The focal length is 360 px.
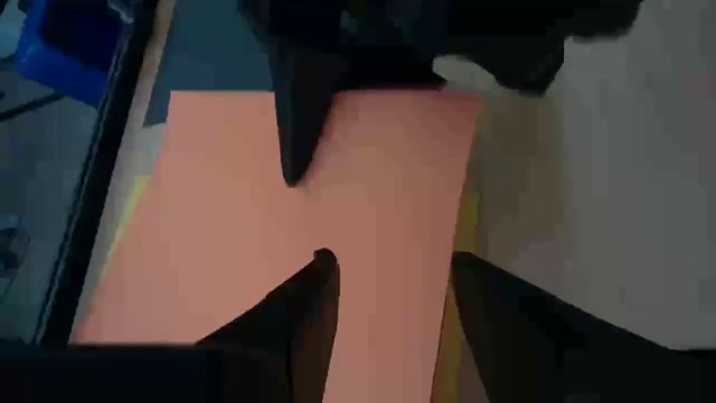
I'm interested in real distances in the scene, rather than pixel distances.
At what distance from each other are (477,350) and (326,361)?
37mm

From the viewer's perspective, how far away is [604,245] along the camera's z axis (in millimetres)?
172

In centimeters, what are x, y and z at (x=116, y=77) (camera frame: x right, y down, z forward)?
(-24.8, -12.9, 36.3)

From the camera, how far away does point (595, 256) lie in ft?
0.564

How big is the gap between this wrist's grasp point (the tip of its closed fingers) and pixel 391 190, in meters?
0.050

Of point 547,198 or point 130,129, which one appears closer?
point 547,198

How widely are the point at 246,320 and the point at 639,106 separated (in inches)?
8.40

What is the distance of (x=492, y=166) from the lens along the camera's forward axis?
20.6cm

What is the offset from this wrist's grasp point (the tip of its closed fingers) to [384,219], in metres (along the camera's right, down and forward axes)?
(0.000, -0.013, 0.043)

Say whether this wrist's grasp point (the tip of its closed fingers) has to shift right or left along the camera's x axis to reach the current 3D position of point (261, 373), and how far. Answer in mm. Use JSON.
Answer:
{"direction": "left", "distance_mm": 23}

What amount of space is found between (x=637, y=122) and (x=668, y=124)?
0.013 metres

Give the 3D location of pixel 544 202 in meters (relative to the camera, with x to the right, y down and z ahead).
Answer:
(0.096, -0.002, 0.189)

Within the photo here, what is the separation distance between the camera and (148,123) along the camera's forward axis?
1.118 ft

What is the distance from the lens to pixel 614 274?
167mm

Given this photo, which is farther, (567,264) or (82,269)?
(82,269)

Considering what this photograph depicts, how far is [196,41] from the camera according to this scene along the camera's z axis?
348mm

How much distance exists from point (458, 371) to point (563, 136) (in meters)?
0.136

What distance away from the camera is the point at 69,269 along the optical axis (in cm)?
32.2

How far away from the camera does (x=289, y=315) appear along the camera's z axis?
0.066 m

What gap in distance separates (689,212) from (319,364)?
0.594 ft

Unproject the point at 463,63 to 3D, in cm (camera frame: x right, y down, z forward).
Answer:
(6.7, -9.2, 23.4)

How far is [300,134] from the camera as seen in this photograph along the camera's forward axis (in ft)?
0.520

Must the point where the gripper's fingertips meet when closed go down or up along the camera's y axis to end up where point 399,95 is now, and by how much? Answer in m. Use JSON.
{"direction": "up", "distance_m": 0.067}

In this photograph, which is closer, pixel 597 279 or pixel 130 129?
pixel 597 279

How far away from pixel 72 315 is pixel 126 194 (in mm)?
117
